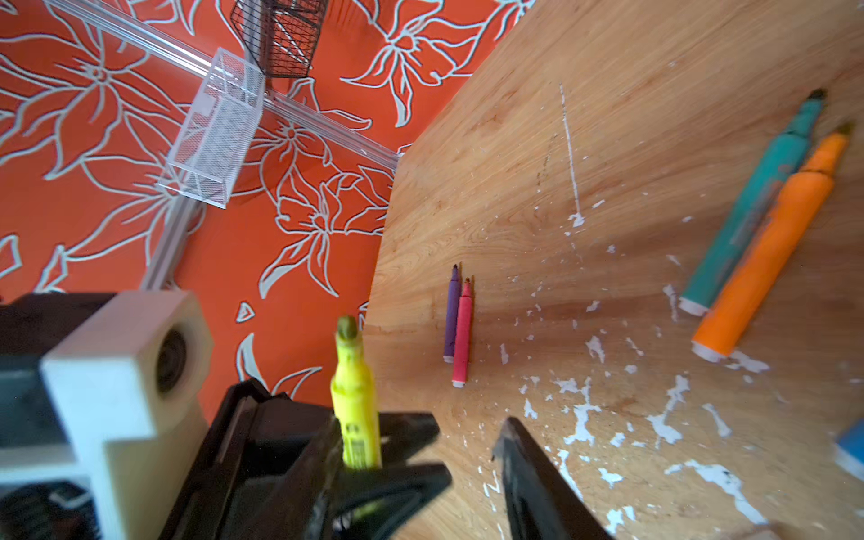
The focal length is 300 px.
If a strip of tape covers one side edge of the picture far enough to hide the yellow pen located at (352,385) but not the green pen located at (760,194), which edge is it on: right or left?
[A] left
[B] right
A

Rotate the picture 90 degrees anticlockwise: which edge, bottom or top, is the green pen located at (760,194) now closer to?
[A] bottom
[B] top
B

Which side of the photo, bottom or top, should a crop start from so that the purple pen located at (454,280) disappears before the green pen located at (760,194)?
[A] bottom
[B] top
A

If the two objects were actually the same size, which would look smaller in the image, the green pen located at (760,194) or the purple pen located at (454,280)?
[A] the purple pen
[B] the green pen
A

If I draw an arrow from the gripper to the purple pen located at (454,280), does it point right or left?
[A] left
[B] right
B

